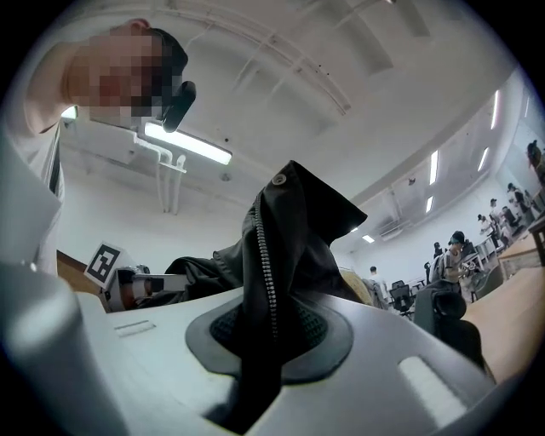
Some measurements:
real distance pixel (181, 196) to pixel (272, 144): 6.5 ft.
real distance pixel (188, 203) to pixel (218, 209): 2.1 ft.
real distance pixel (205, 192) to pixel (165, 209): 2.7 ft.
pixel (270, 129) observed depth: 5.7 ft.
